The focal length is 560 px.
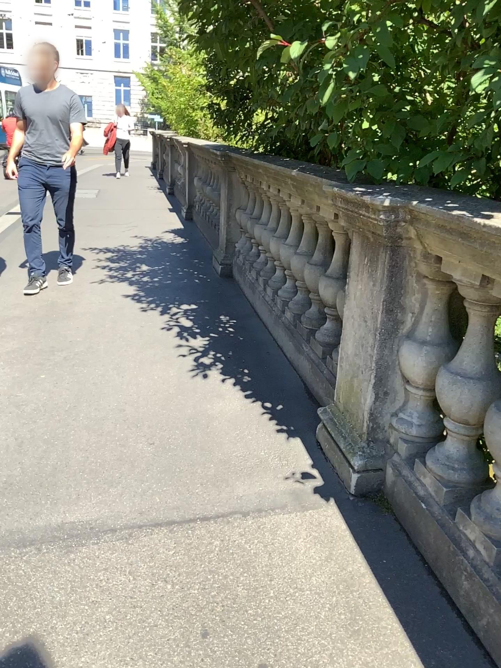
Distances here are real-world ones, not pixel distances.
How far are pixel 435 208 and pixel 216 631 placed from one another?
128cm

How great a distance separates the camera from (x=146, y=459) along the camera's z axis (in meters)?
2.22

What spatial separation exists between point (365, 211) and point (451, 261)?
1.38 ft

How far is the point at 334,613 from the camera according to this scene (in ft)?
5.05

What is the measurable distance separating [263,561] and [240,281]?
3121 mm

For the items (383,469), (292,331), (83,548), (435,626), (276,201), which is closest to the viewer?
(435,626)

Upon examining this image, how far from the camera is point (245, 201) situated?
14.5ft

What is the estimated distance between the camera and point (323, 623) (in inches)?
59.3

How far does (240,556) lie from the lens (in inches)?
68.5

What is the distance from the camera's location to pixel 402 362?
1.93 m

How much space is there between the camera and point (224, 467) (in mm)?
2184

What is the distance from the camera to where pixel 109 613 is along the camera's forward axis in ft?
5.03

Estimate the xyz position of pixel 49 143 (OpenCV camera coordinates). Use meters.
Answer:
(-1.49, -1.39, 4.12)

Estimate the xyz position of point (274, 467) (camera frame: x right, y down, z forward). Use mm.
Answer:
(88, 531, 2189)

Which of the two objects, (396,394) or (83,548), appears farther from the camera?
(396,394)

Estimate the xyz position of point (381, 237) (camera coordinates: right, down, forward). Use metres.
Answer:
(0.42, -0.31, 1.83)

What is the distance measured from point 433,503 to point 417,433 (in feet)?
0.95

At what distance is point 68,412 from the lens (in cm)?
256

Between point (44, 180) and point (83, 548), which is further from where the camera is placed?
point (44, 180)

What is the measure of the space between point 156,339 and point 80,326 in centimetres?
54

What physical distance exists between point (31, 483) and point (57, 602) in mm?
603

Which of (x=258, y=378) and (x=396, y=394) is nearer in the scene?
(x=396, y=394)

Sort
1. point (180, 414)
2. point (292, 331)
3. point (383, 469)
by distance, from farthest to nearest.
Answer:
point (292, 331), point (180, 414), point (383, 469)
